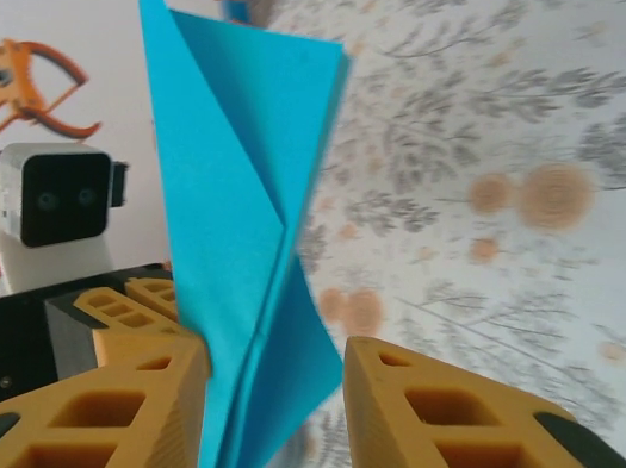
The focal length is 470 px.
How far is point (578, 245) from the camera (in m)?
0.257
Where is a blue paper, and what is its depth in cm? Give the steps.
Location: (245, 97)
Endpoints: (242, 26), (293, 431)
Span in pixels = sqrt((293 - 242)**2 + (431 - 26)**2) = 408 px
True span ~ 14.3 cm
Distance from the camera = focal length * true span / span in pixels = 470 * 14.3 / 408 = 16.5 cm
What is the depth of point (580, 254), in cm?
25.6
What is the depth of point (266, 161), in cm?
15.2
